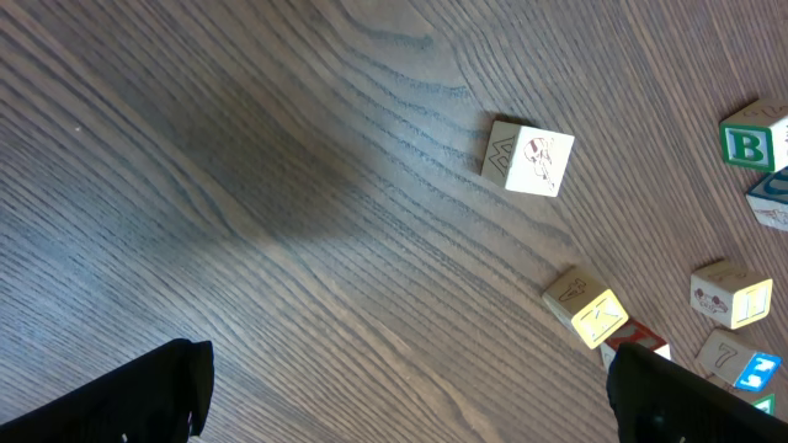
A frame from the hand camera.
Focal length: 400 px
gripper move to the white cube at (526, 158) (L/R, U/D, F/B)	Right by 0.062 metres, up by 0.017 metres, forward by 0.111 metres.
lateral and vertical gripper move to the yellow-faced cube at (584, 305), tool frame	Right by 0.108 metres, down by 0.069 metres.
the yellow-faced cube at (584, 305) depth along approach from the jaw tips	0.111 metres.
